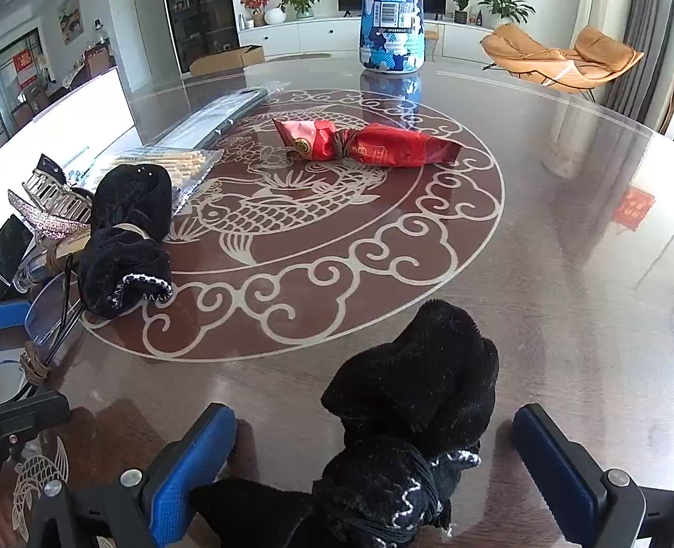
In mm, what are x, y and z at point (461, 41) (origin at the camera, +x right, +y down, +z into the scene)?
(826, -1716, 1820)

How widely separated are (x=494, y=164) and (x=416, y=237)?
10.3 centimetres

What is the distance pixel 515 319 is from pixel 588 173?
18.3 centimetres

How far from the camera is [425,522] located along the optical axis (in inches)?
2.54

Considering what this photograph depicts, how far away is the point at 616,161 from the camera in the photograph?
0.725ft

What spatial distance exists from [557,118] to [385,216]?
28.4 centimetres

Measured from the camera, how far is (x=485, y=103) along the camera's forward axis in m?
0.29

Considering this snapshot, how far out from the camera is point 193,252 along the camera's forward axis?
0.17 meters

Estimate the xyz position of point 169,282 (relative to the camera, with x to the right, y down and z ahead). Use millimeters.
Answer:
(-81, 2, 144)

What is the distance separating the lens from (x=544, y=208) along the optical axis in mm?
171

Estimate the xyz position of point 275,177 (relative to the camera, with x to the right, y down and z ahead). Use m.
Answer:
(-0.041, -0.064, 0.208)

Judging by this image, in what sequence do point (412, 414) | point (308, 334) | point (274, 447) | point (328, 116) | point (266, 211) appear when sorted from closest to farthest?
point (412, 414) < point (274, 447) < point (308, 334) < point (266, 211) < point (328, 116)

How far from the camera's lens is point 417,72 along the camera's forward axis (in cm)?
37.1

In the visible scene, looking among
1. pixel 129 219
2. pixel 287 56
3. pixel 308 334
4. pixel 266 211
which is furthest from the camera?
pixel 287 56

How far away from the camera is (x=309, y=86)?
34.2cm

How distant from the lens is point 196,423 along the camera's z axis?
0.09 m

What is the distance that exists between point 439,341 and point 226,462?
85 mm

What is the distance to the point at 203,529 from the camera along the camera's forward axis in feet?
0.27

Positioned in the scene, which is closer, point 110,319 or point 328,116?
point 110,319

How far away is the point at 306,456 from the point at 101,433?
9.7 cm

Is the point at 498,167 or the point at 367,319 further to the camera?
the point at 498,167

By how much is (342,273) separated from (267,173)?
0.11 meters

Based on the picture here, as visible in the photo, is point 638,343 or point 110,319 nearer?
point 638,343
